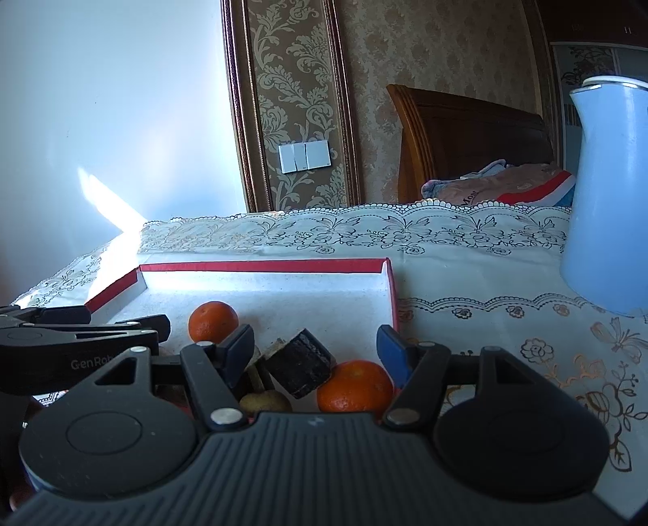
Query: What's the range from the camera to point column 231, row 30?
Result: 691 mm
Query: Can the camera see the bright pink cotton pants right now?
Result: no
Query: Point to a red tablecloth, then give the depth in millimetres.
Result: I don't see a red tablecloth.
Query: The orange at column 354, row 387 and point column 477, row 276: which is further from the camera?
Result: point column 477, row 276
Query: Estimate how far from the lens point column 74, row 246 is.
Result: 731 mm
